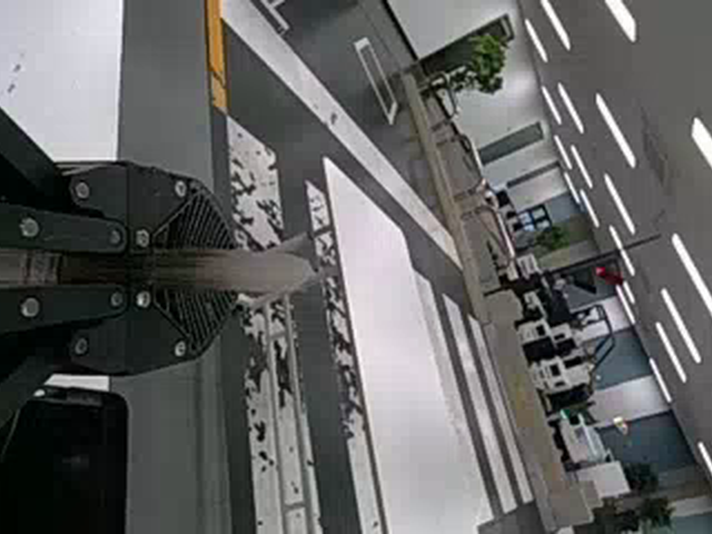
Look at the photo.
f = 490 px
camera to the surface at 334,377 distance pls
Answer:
about 2.53 m
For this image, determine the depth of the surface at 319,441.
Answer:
about 2.19 m
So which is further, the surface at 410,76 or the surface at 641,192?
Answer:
the surface at 410,76
